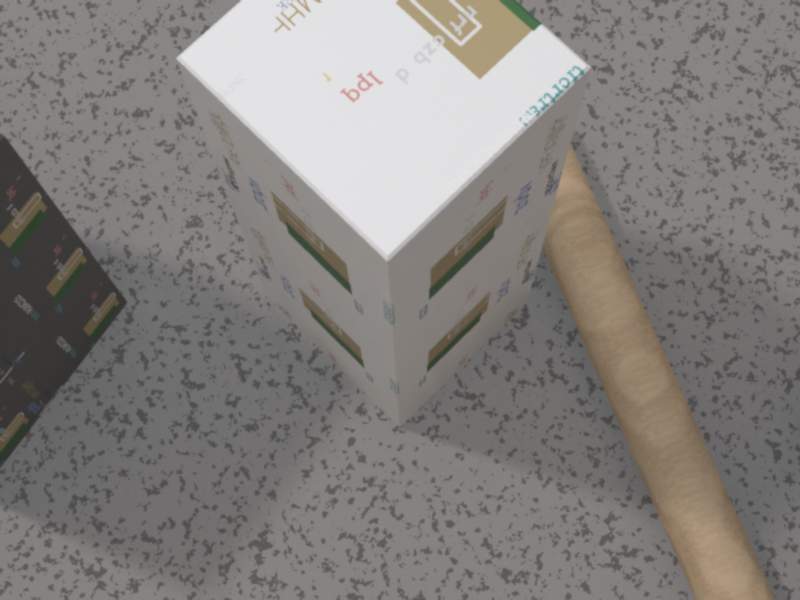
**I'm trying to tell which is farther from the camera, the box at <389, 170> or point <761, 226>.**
I'd go with point <761, 226>.

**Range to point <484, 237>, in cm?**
37.8 centimetres.

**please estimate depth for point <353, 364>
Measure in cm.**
48.2 centimetres, roughly.

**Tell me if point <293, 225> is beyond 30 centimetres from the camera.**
yes

